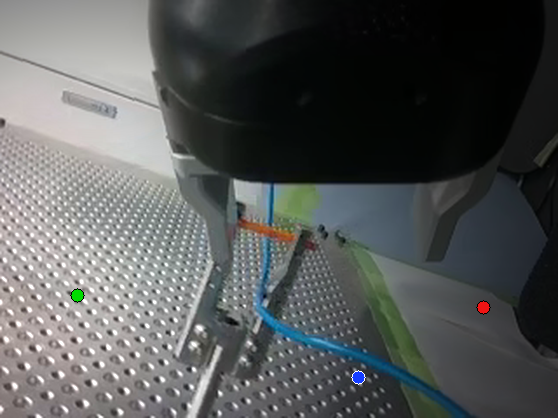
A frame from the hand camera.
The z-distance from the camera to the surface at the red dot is 81.9 centimeters.
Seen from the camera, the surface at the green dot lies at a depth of 41.3 centimeters.
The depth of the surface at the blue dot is 44.6 centimeters.
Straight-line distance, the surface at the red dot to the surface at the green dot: 63.1 centimeters.
